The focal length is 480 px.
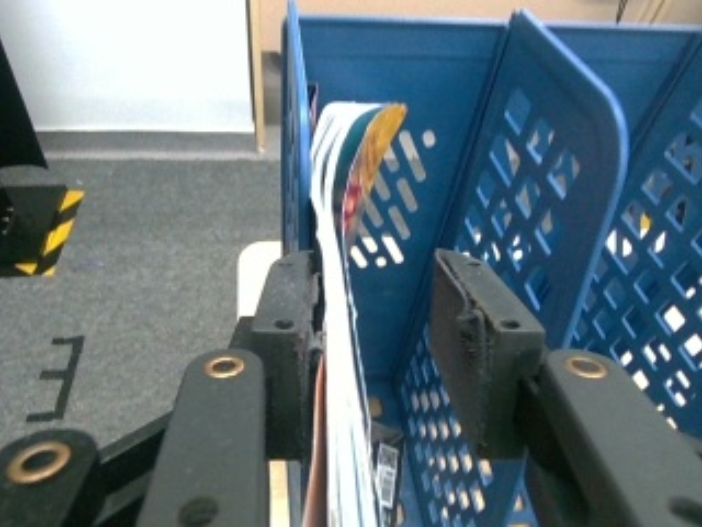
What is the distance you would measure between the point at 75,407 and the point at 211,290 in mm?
394

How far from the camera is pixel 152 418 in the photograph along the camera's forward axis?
0.96 meters

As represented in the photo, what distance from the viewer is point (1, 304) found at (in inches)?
43.29

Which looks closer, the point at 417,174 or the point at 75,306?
the point at 417,174

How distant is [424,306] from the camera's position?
0.972 ft

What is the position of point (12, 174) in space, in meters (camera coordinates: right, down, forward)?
(-1.043, -0.274, 1.400)

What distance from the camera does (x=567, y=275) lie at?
0.502 ft

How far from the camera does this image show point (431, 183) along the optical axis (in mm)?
234

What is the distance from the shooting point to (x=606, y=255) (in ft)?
0.84

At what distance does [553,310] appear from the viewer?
0.517ft

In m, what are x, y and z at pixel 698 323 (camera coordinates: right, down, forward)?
(0.143, 0.025, 0.203)

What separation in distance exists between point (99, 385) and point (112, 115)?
34.60 inches

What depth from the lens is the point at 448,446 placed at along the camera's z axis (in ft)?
0.86

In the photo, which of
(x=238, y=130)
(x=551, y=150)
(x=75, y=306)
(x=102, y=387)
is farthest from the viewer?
(x=238, y=130)

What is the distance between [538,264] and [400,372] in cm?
19.7

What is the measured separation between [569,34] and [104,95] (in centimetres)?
152.1

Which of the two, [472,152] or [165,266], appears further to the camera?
[165,266]

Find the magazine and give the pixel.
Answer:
(343,198)
